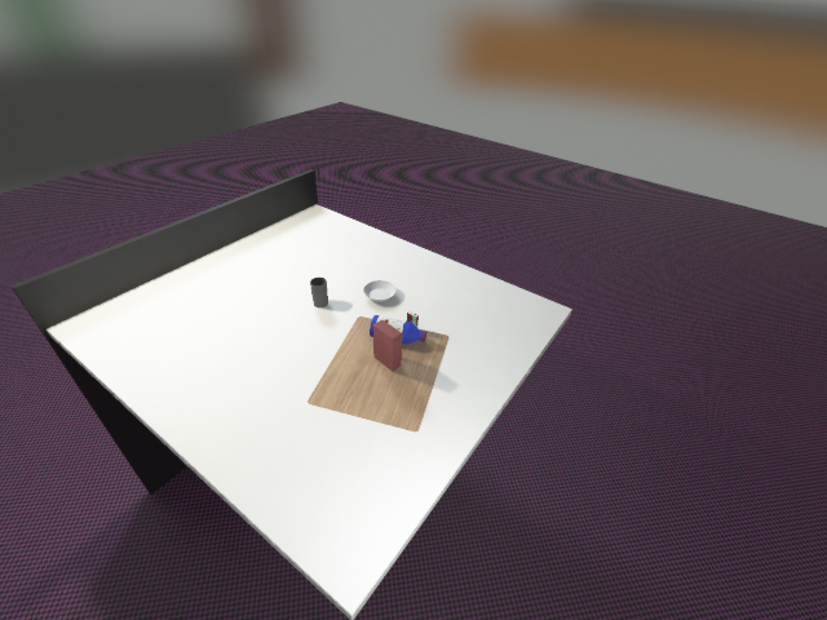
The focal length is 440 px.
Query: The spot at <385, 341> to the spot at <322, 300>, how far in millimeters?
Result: 327
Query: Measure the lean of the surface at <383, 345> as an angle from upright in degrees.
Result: 0
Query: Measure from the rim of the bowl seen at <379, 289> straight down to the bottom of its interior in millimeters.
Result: 20
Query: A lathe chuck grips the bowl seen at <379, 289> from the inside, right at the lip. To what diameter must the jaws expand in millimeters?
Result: 102
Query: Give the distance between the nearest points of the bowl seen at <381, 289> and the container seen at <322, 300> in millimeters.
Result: 113
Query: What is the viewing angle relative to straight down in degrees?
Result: 51
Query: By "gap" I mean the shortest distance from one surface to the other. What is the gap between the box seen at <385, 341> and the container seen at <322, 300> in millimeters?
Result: 269
